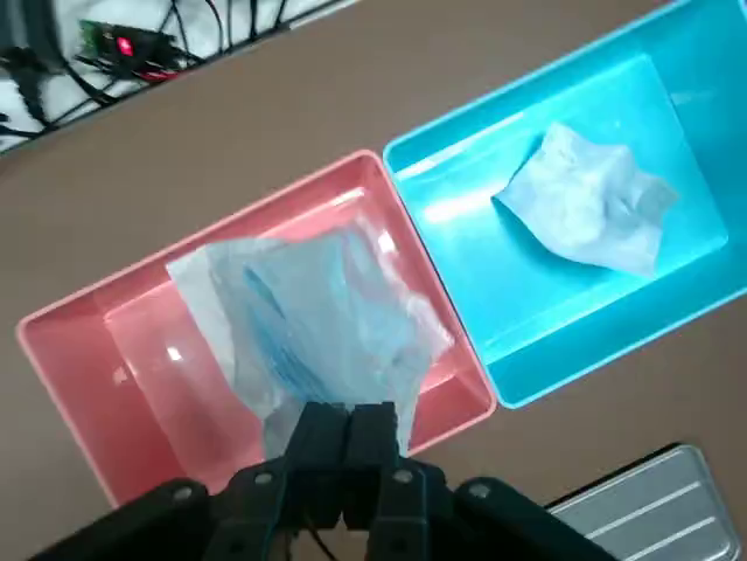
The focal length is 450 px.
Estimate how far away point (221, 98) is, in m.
0.448
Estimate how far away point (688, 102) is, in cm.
44.4
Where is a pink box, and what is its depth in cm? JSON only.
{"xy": [141, 385], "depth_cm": 45.9}
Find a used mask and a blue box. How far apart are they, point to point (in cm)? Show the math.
Used mask: at (584, 199), depth: about 45.5 cm
Blue box: at (549, 320), depth: about 47.0 cm
Gap in the image plane: about 12.8 cm
Depth gap = 47.0 - 45.5 = 1.5 cm
Straight-line distance = sqrt(gap in the image plane^2 + depth gap^2) = sqrt(12.8^2 + 1.5^2) = 12.9 cm
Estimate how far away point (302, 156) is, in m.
0.454
